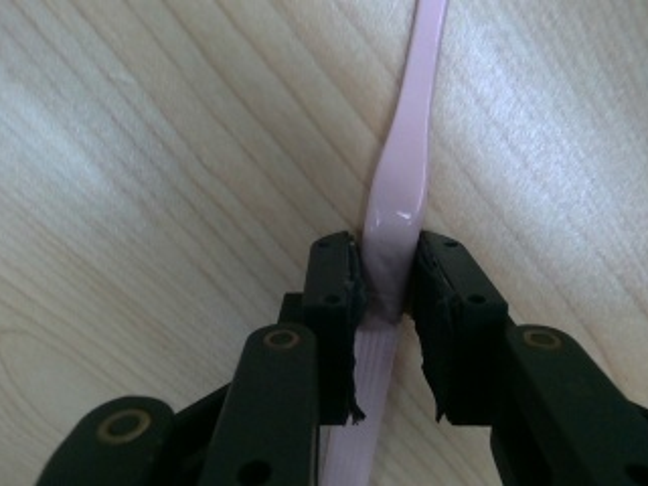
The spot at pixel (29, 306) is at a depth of 0.120 meters.
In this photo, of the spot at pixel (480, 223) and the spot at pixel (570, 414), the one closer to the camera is the spot at pixel (570, 414).
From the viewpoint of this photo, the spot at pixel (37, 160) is 0.108 meters away.
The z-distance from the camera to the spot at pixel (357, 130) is 0.099 meters.
